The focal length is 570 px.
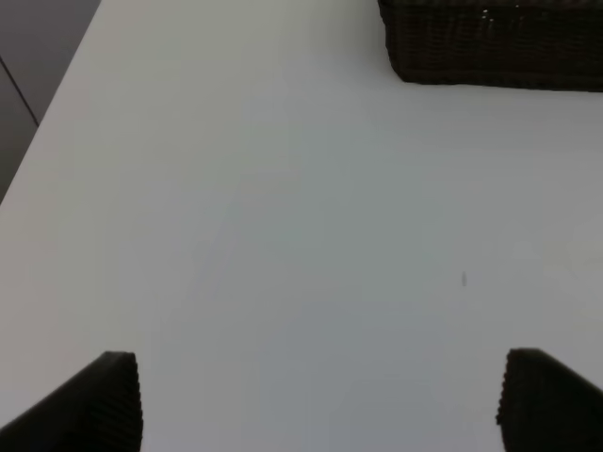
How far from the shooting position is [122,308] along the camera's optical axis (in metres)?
0.382

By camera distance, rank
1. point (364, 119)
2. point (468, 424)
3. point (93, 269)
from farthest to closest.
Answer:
1. point (364, 119)
2. point (93, 269)
3. point (468, 424)

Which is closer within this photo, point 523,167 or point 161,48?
point 523,167

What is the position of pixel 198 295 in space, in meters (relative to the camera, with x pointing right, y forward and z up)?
(-0.070, 0.386, -0.049)

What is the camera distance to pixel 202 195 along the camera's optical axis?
1.420 feet

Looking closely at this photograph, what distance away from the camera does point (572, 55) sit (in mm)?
452

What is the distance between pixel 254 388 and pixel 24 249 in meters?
0.196

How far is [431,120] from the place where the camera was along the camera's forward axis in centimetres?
47.3

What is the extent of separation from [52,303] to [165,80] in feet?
0.724

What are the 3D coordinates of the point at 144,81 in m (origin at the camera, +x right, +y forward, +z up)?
(-0.138, 0.505, 0.124)

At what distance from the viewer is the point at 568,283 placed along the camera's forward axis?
1.265ft

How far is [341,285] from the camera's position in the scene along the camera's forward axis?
38.8cm

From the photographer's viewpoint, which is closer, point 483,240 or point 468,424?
point 468,424

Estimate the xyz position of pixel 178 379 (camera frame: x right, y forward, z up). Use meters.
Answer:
(-0.076, 0.354, -0.096)

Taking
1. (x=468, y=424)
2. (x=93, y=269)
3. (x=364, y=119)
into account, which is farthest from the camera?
(x=364, y=119)

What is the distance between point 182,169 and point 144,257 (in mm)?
81

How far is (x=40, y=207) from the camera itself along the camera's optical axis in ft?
1.411

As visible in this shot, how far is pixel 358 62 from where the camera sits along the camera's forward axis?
0.513 m

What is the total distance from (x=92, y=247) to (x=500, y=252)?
0.286 meters

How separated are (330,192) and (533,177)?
15.4 centimetres

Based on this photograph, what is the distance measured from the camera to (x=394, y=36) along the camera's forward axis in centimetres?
45.5

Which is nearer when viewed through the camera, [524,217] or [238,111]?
[524,217]

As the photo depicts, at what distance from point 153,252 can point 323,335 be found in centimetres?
13.5
